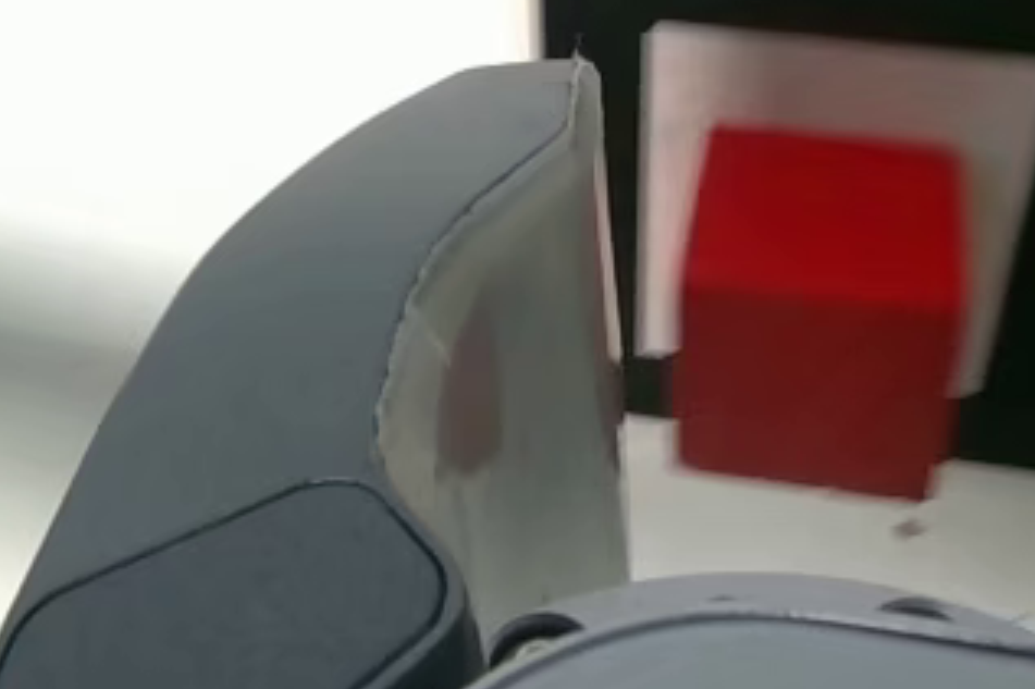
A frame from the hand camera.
<question>Suppose a robot must pull the red cube at (824, 269), not push it, so it lines up with the image centre. Which side of the red cube at (824, 269) should the gripper hold, right or left?</question>
<answer>left</answer>
<question>Would the red cube at (824, 269) appear on the right or left if this photo were shown unmirrored?</question>
<answer>right</answer>
